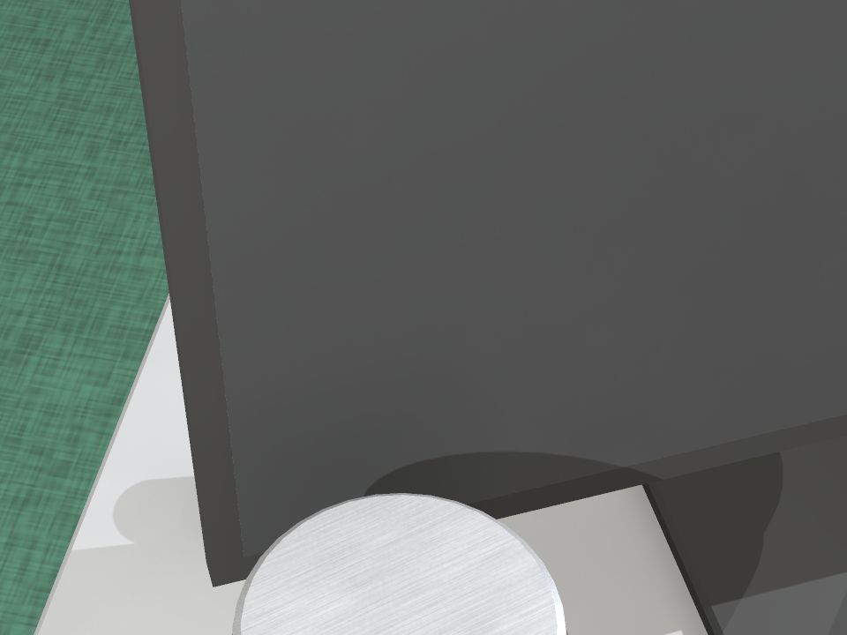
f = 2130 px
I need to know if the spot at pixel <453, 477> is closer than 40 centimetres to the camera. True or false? False.
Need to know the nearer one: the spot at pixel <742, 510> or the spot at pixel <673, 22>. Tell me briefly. the spot at pixel <673, 22>
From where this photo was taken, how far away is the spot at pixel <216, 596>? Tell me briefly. Maybe 65.7 centimetres.
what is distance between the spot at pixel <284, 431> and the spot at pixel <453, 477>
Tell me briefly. approx 5.6 centimetres
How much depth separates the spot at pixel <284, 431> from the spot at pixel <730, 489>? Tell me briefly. My estimate is 15.4 centimetres.
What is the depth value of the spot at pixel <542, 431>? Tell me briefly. Looks like 54.7 centimetres.
